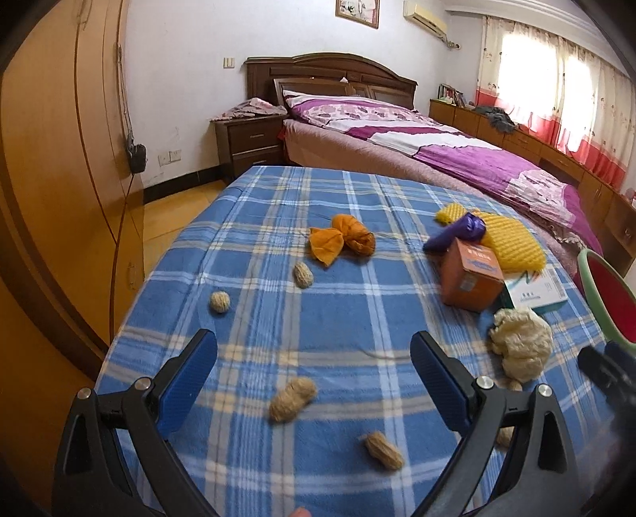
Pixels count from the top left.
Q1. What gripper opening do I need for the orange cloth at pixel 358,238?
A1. 2.6 centimeters.

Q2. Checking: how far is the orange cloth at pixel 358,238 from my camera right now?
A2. 23.2 centimeters.

